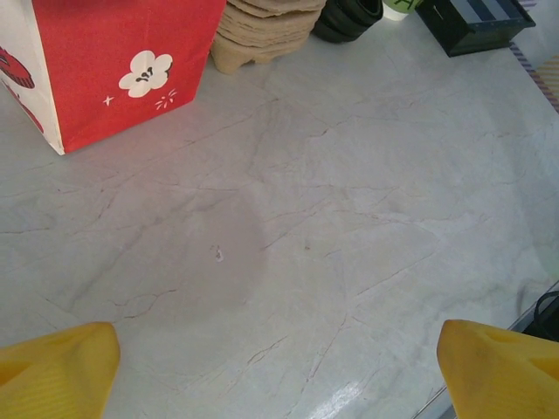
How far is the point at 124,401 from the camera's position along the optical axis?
0.188m

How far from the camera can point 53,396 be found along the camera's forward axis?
2.68 inches

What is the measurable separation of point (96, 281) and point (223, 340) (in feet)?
0.281

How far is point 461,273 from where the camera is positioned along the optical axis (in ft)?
1.051

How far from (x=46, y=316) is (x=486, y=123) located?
1.652 feet

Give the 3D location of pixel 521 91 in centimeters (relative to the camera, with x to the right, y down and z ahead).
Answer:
(37.2, -18.1, 51.3)

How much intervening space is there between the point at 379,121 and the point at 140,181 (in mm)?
249

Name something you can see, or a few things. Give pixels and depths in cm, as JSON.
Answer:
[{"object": "table", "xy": [349, 218], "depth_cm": 29.6}]

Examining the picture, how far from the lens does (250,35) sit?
248mm

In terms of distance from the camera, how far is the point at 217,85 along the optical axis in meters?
0.299

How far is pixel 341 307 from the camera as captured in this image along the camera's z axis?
10.22 inches

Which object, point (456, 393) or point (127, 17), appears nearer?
point (456, 393)

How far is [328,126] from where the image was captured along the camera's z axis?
33.0 centimetres

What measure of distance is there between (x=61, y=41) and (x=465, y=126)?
0.426 m

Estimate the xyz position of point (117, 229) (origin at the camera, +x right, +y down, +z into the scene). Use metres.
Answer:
(-0.102, 0.012, 0.222)

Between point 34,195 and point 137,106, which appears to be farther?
point 137,106

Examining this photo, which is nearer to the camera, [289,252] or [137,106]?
[137,106]

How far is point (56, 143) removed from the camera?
214 mm
